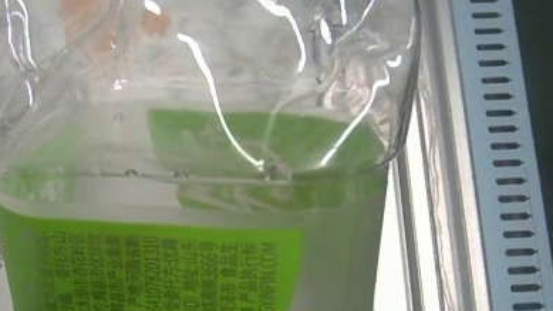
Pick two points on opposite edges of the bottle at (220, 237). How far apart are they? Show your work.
Actual span ~ 4.6 cm
Opposite edges: (0, 237), (378, 237)
Span in pixels = 378 - 0 = 378 px
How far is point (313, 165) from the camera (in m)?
0.057
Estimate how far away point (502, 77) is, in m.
0.352
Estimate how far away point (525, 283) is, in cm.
33.1
